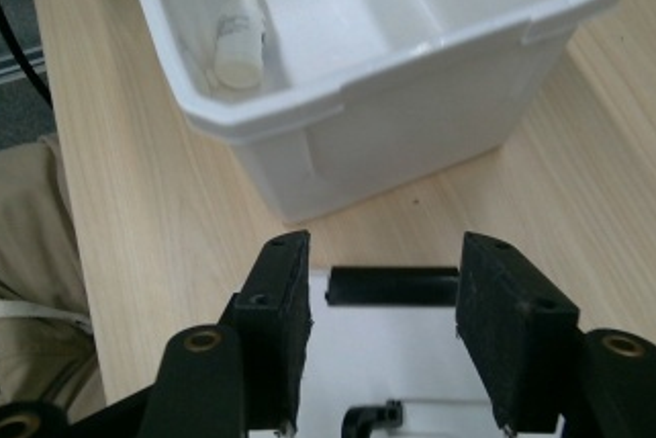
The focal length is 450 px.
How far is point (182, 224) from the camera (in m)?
0.277
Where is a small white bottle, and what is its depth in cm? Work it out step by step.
Location: (238, 44)
Endpoints: (218, 37), (263, 39)
Size in the image = √((263 − 218)² + (39 − 37)²) = 45 px
Physical size ≈ 2.8 cm
Distance from the camera = focal length × physical size / size in the image = 450 × 2.8 / 45 = 28.0 cm
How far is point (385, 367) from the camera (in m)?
0.215
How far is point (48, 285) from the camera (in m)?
0.366
